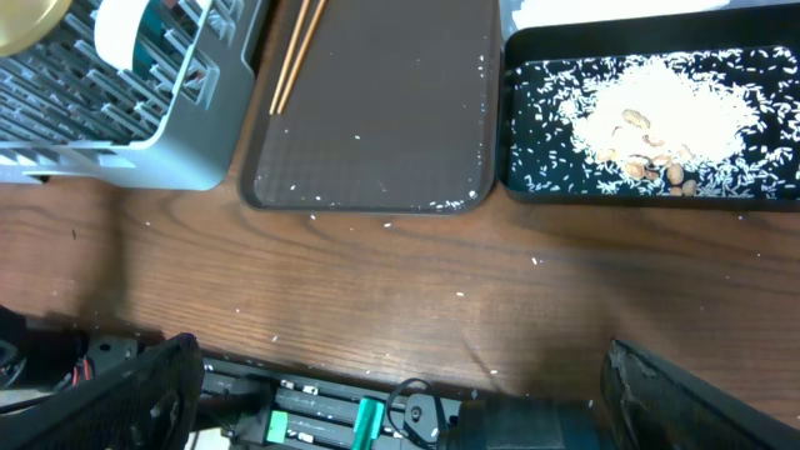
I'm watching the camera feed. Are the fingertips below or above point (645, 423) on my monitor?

above

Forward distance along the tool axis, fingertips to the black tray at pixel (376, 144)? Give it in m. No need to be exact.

0.38

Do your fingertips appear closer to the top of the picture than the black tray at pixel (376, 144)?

no

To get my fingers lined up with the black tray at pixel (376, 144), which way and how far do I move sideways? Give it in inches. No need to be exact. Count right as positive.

-1

